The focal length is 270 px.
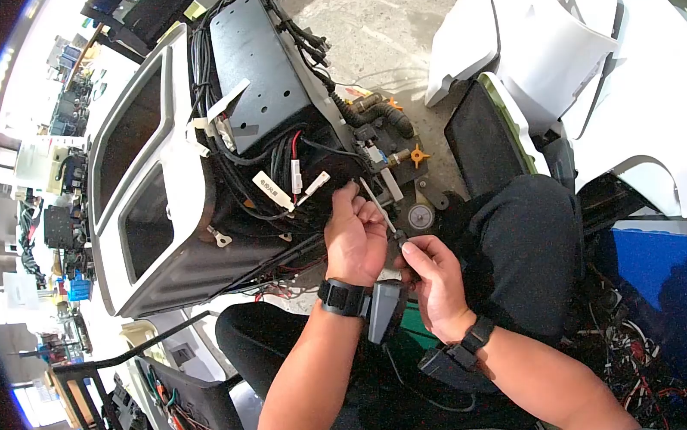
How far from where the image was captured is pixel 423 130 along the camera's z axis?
779mm

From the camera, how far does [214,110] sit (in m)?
0.226

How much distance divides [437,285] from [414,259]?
3.9cm

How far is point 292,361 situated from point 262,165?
0.210 meters

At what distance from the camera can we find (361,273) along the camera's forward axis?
0.932ft

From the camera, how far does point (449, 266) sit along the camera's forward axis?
0.282 m

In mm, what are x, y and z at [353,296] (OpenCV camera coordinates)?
(10, 85, 272)

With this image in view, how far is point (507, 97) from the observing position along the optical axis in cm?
41.2

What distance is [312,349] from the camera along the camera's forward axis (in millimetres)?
258

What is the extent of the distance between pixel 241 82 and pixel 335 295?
241 mm

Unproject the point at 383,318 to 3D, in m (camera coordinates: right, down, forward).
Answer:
(0.038, 0.105, 0.254)

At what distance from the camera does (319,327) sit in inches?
10.51

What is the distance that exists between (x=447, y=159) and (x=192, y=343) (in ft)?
4.281

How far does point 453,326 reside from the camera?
0.252 metres

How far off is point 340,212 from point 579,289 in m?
0.547

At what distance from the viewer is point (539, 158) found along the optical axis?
394 mm

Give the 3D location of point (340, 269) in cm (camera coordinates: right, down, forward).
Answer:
(-0.4, 5.9, 28.6)
